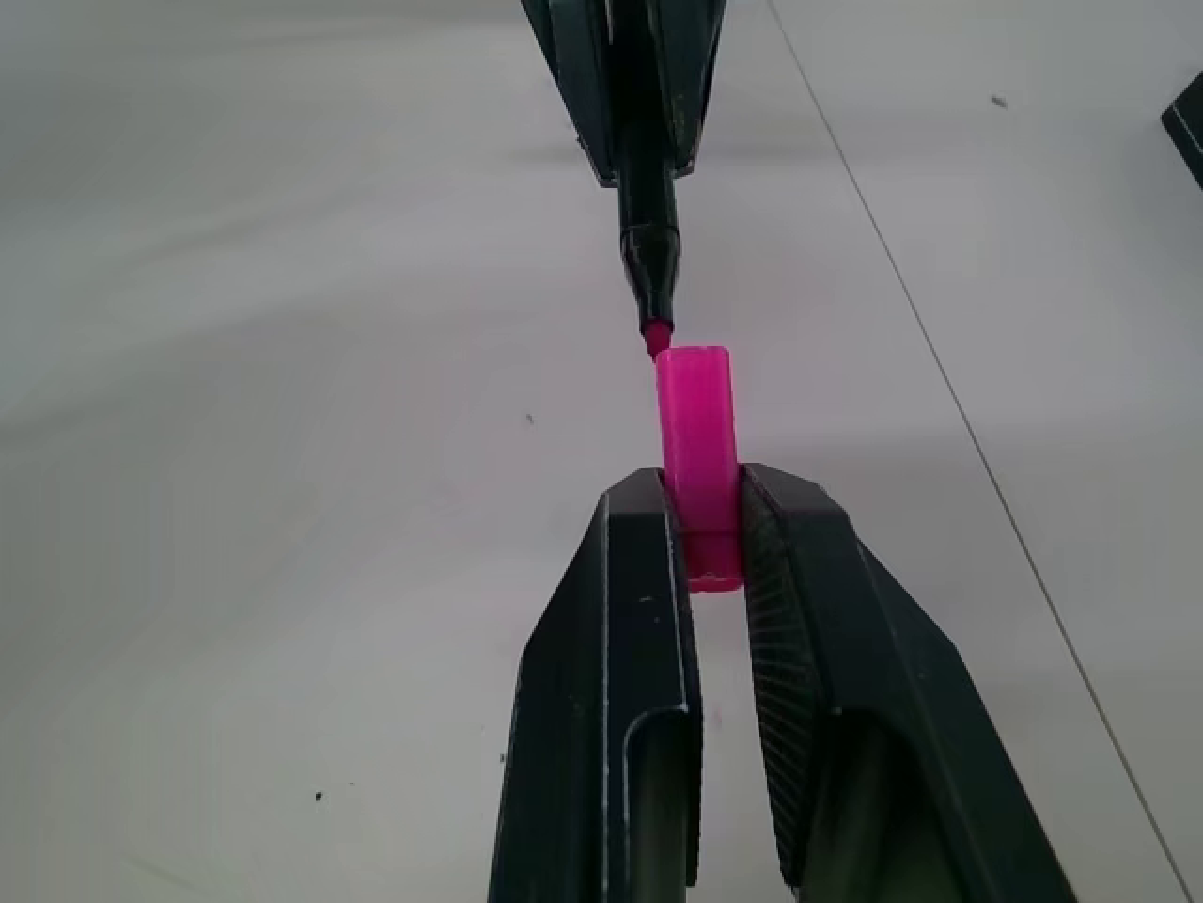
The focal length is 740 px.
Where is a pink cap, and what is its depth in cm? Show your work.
Position in the image: (690, 375)
Edges: (691, 348), (711, 592)
Apparent span = √((711 - 691)² + (592 - 348)²) = 245 px
True span ≈ 3.3 cm
Depth = focal length · true span / apparent span = 740 · 3.3 / 245 = 10.0 cm
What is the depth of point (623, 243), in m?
0.13
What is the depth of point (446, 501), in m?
0.24
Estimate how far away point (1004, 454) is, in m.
0.27
